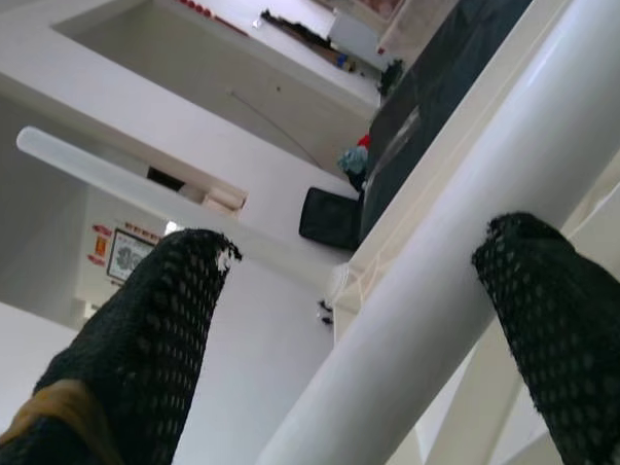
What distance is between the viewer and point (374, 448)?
10.1 centimetres

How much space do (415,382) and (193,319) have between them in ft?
0.179

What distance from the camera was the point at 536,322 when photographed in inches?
2.95

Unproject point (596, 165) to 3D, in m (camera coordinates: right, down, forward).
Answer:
(0.064, -0.015, 0.092)

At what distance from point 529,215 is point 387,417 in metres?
0.057

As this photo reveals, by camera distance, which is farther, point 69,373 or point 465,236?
point 465,236

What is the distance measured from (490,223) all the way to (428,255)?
1.6cm

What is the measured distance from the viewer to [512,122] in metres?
0.096

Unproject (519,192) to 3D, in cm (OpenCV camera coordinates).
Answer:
(4.7, -0.9, 9.3)

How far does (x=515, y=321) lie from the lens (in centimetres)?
8.1

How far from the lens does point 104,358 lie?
58 millimetres

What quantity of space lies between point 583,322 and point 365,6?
1.073 metres

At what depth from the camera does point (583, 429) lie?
65mm

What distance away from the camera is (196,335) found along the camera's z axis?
0.079 meters

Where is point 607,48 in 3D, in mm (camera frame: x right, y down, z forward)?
(62, -38, 86)

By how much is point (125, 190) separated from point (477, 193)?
433 mm

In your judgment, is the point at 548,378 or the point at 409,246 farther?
the point at 409,246

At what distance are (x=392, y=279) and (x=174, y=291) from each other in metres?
0.056

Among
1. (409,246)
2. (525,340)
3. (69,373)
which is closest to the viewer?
(69,373)

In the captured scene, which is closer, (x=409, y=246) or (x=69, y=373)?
(x=69, y=373)

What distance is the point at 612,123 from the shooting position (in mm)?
88

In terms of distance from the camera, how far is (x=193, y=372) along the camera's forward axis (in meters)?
0.076

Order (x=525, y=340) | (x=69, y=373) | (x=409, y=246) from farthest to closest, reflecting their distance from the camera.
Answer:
(x=409, y=246) > (x=525, y=340) > (x=69, y=373)
